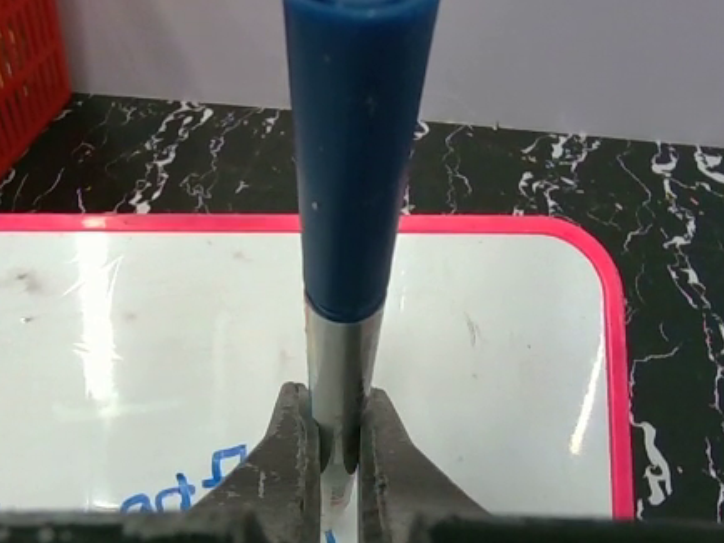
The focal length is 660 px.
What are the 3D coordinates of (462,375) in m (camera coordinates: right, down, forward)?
(0.032, 0.033, 0.206)

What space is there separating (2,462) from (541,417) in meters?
0.173

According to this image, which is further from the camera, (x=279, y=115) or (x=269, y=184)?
(x=279, y=115)

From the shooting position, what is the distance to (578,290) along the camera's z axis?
21.0cm

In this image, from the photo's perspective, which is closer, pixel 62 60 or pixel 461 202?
pixel 461 202

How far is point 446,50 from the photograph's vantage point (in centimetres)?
57.9

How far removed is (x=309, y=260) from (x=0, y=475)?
0.181 metres

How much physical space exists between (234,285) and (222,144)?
0.401 m

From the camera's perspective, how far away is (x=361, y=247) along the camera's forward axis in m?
0.070

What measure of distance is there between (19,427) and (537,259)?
178 millimetres

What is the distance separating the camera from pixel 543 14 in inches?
21.49

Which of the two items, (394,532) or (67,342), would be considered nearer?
(394,532)

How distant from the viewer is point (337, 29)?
0.159ft

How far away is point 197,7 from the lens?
0.591 metres

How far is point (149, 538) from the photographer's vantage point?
1.30 inches

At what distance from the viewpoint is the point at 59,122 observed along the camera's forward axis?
2.023 ft

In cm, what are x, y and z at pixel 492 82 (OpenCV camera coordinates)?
(11.5, -16.5, 58.9)

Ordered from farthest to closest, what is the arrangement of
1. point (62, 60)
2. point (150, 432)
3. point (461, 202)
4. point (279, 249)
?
1. point (62, 60)
2. point (461, 202)
3. point (279, 249)
4. point (150, 432)

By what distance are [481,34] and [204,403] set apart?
458mm

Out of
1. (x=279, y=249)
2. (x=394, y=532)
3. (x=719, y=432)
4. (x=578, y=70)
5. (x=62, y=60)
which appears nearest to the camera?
(x=394, y=532)

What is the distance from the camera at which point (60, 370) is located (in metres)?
0.211

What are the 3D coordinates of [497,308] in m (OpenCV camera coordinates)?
(0.044, 0.012, 0.211)
